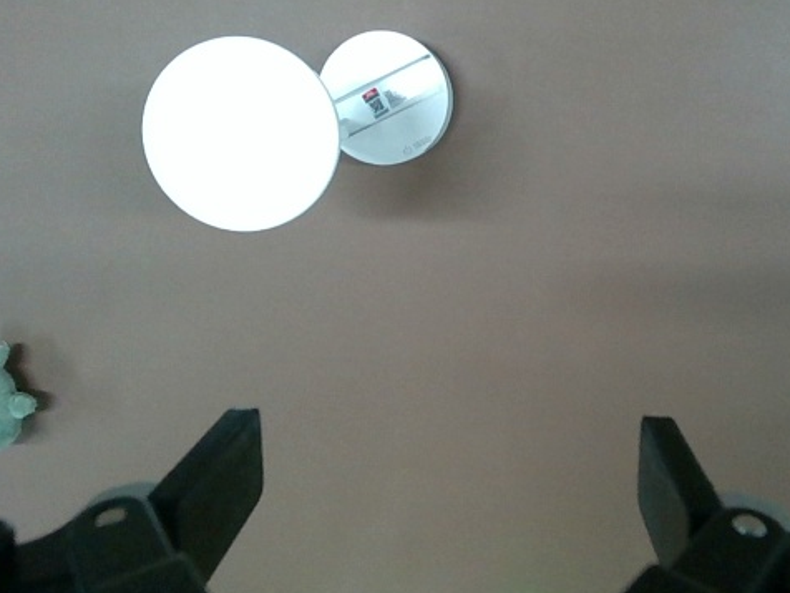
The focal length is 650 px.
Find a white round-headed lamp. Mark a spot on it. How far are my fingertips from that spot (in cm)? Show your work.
Where the fingertips would meet: pixel (451, 453), depth ~ 16.4 cm
White round-headed lamp: pixel (241, 123), depth ~ 38.6 cm
Ahead = object depth - fingertip depth = 38.6 - 16.4 = 22.2 cm
Right of the fingertips ~ -14.0 cm
Down from the fingertips ~ -11.4 cm
Total distance = sqrt(ahead**2 + right**2 + down**2) = sqrt(22.2**2 + (-14.0)**2 + (-11.4)**2) = 28.6 cm
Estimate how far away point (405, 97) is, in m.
0.573
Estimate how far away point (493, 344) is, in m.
0.630
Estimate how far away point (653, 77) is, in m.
0.584
